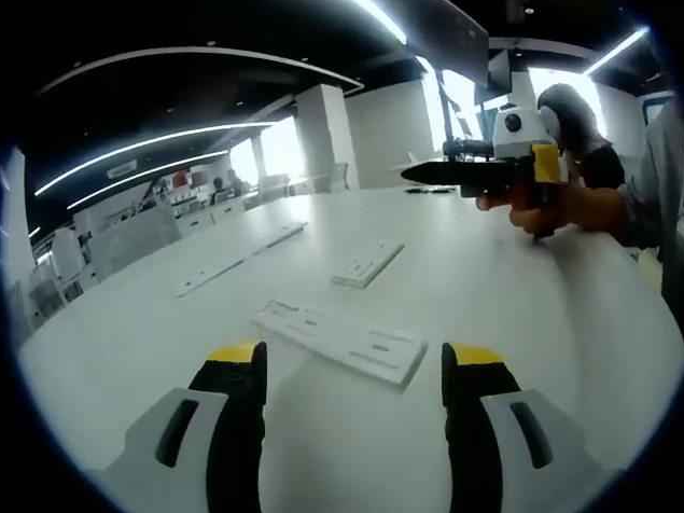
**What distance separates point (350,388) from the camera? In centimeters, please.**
12.7 cm

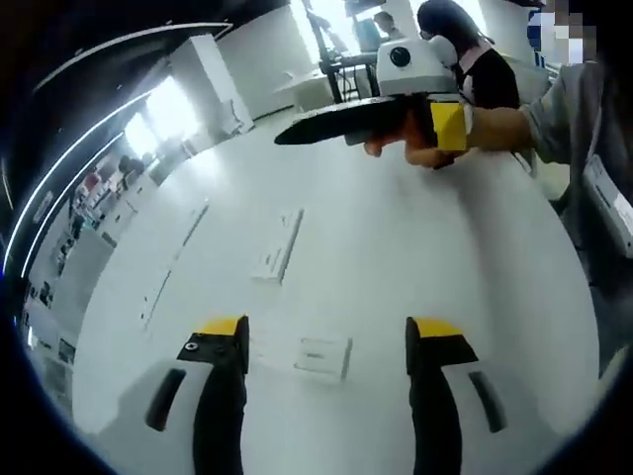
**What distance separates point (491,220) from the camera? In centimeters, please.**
19.0 cm

